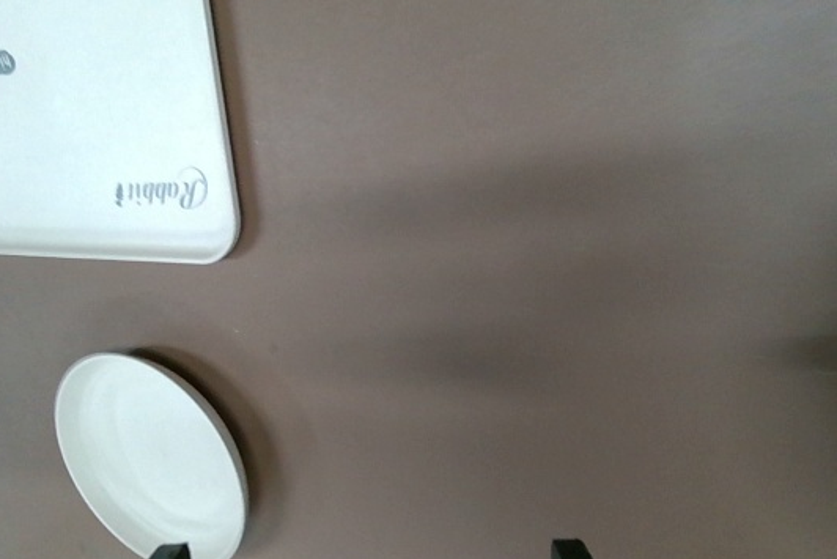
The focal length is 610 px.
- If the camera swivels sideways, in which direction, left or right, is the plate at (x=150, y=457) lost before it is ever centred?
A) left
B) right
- B)
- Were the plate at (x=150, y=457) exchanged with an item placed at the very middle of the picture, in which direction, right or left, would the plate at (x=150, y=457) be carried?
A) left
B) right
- B)
